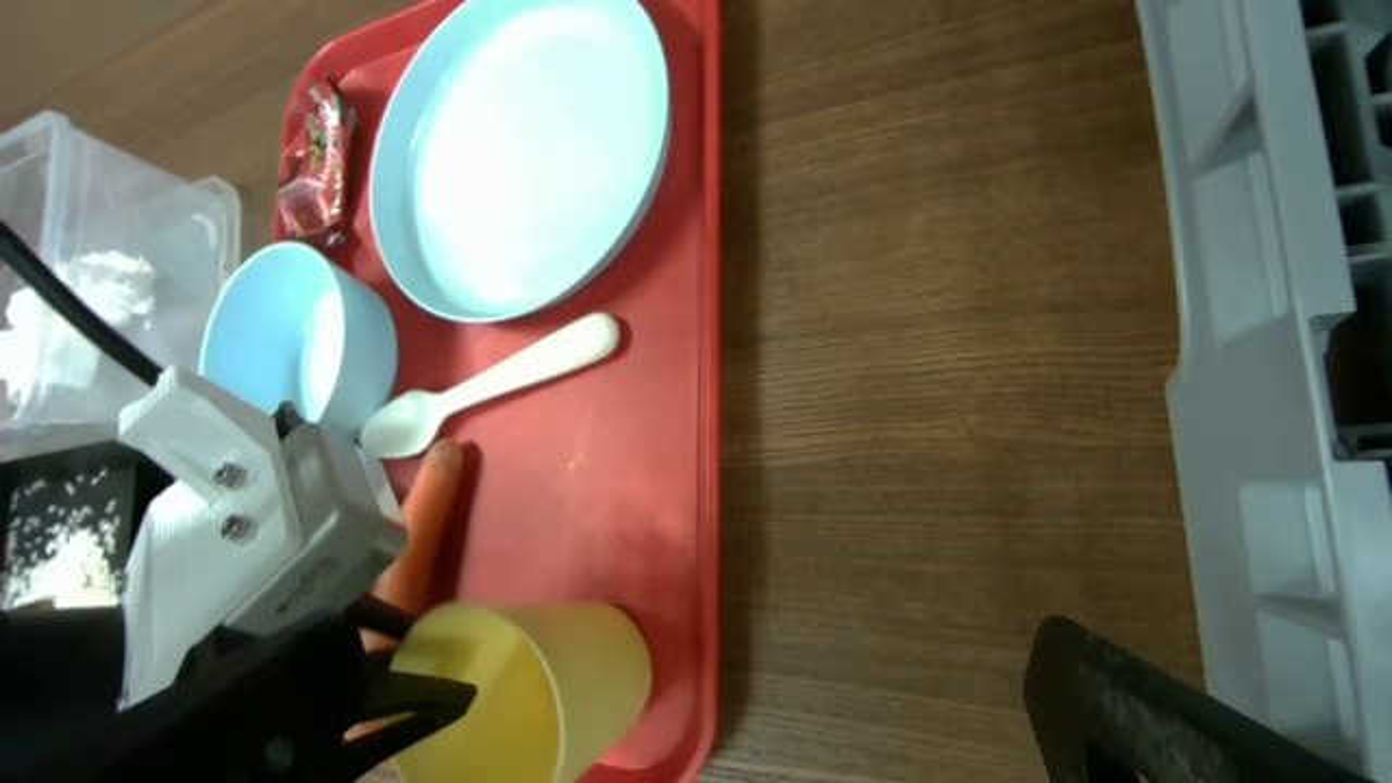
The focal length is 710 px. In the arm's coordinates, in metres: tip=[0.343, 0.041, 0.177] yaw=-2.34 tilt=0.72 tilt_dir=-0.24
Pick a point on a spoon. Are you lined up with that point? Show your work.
Spoon: at (403, 425)
Spot straight below the gripper: (894, 562)
Error right in the picture ≈ -0.244 m
Error up in the picture ≈ 0.062 m
Picture right, in the arm's axes = (cos(yaw), sin(yaw)) = (cos(-2.34), sin(-2.34)) = (-0.696, -0.718)
Picture up, in the arm's axes = (-sin(yaw), cos(yaw)) = (0.718, -0.696)
Move = error right * picture right + error up * picture up = -0.244 * (-0.696, -0.718) + 0.062 * (0.718, -0.696) = (0.214, 0.132) m
Target = tip + move = (0.343, 0.041) + (0.214, 0.132) = (0.557, 0.173) m
Distance to move = sqrt(0.214^2 + 0.132^2) = 0.251 m
Lined up (within 0.02 m)? 0.251 >= 0.02, so no
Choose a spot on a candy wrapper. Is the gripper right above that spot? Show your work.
Candy wrapper: at (312, 194)
Spot straight below the gripper: (894, 562)
Error right in the picture ≈ -0.327 m
Error up in the picture ≈ 0.204 m
Picture right, in the arm's axes = (cos(yaw), sin(yaw)) = (cos(-2.34), sin(-2.34)) = (-0.696, -0.718)
Picture up, in the arm's axes = (-sin(yaw), cos(yaw)) = (0.718, -0.696)
Move = error right * picture right + error up * picture up = -0.327 * (-0.696, -0.718) + 0.204 * (0.718, -0.696) = (0.374, 0.093) m
Target = tip + move = (0.343, 0.041) + (0.374, 0.093) = (0.717, 0.134) m
Distance to move = sqrt(0.374^2 + 0.093^2) = 0.385 m
Lined up (within 0.02 m)? 0.385 >= 0.02, so no
